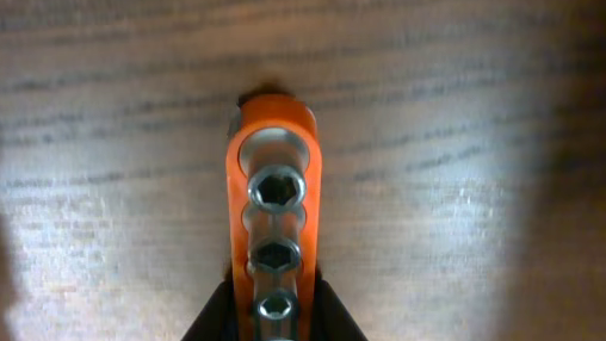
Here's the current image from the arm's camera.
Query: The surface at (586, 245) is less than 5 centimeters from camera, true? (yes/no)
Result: No
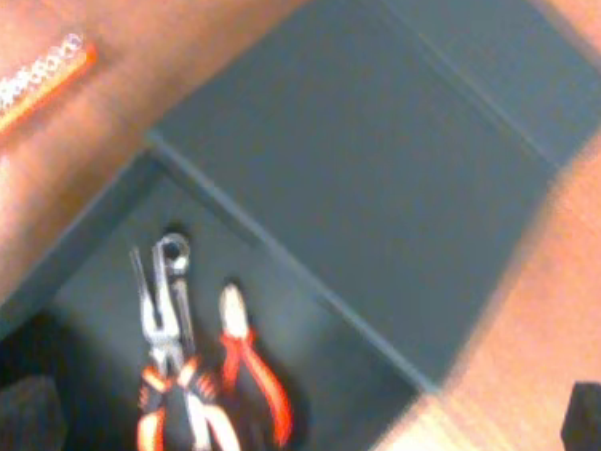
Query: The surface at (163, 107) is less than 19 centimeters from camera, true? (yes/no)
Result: No
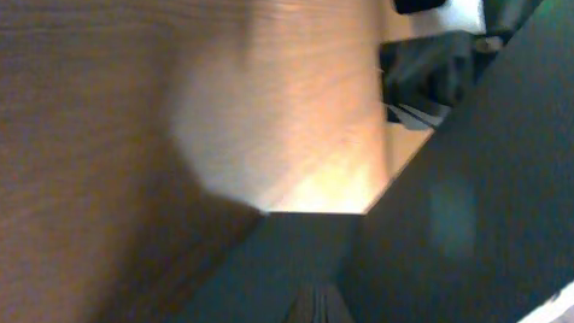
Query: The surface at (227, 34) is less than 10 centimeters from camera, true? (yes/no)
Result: No
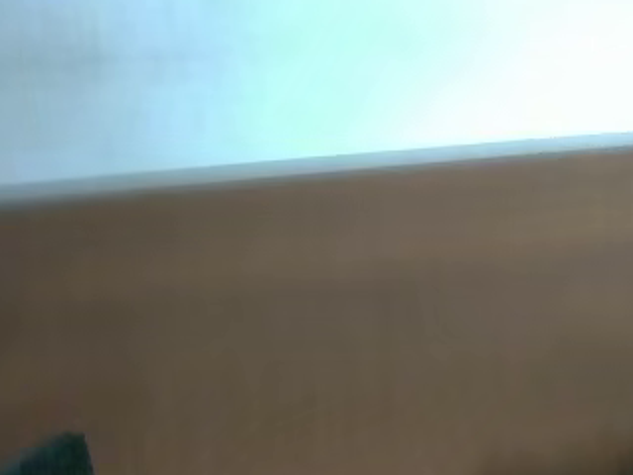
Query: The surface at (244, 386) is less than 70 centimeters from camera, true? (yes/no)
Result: Yes
